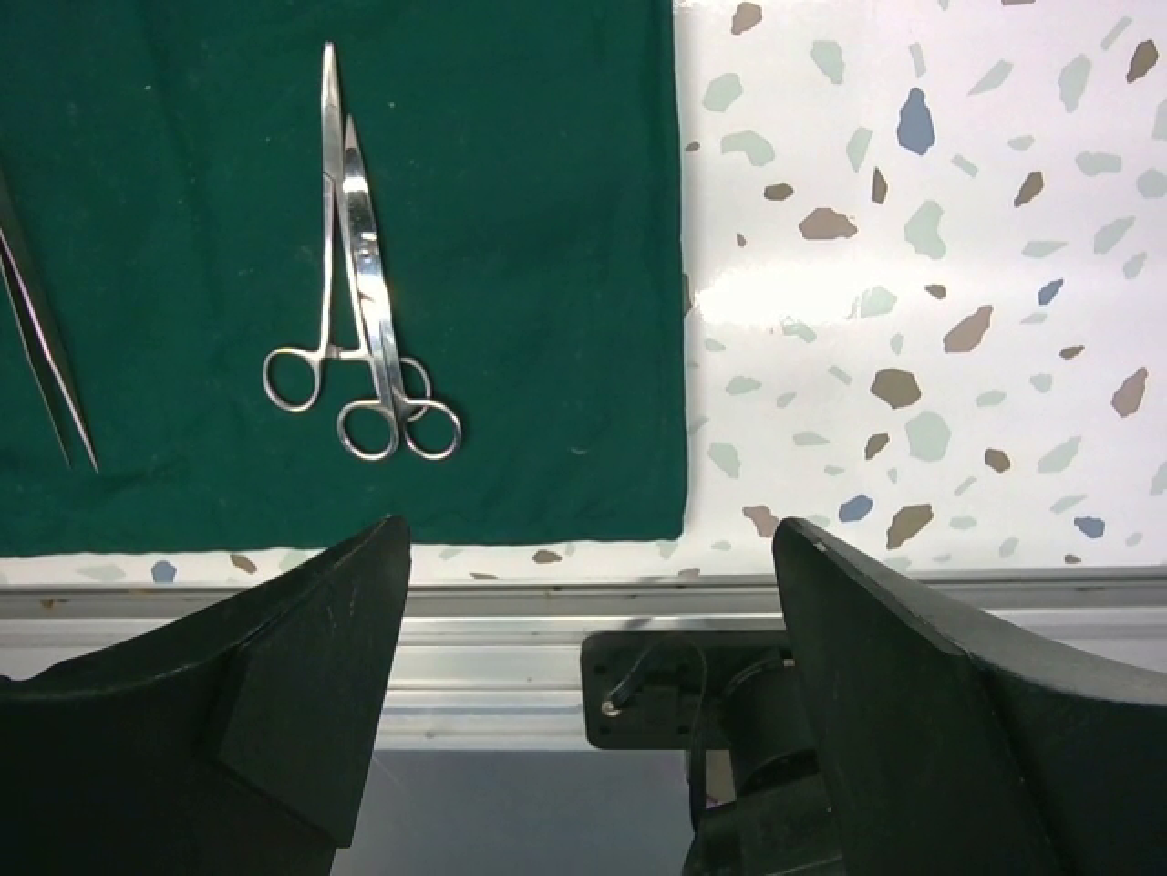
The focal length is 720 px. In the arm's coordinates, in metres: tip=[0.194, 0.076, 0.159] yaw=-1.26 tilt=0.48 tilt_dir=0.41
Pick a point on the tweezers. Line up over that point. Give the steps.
Tweezers: at (33, 318)
Going straight down, the gripper lands at: (616, 348)
Error right in the image ≈ -0.238 m
Error up in the image ≈ 0.012 m
Image right, in the arm's axes = (cos(yaw), sin(yaw)) = (cos(-1.26), sin(-1.26)) = (0.306, -0.952)
Image up, in the arm's axes = (-sin(yaw), cos(yaw)) = (0.952, 0.306)
Move = error right · image right + error up · image up = -0.238 · (0.306, -0.952) + 0.012 · (0.952, 0.306) = (-0.061, 0.230) m
Goal = tip + move = (0.194, 0.076) + (-0.061, 0.230) = (0.133, 0.306) m
Distance to move = √((-0.061)² + 0.230²) = 0.238 m
Lined up already (within 0.02 m)? 0.238 ≥ 0.02, so no
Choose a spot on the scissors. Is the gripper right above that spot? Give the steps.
Scissors: at (347, 181)
Going straight down, the gripper lands at: (616, 348)
Error right in the image ≈ -0.099 m
Error up in the image ≈ 0.063 m
Image right, in the arm's axes = (cos(yaw), sin(yaw)) = (cos(-1.26), sin(-1.26)) = (0.306, -0.952)
Image up, in the arm's axes = (-sin(yaw), cos(yaw)) = (0.952, 0.306)
Move = error right · image right + error up · image up = -0.099 · (0.306, -0.952) + 0.063 · (0.952, 0.306) = (0.030, 0.114) m
Goal = tip + move = (0.194, 0.076) + (0.030, 0.114) = (0.224, 0.190) m
Distance to move = √(0.030² + 0.114²) = 0.118 m
Lined up (within 0.02 m)? 0.118 ≥ 0.02, so no
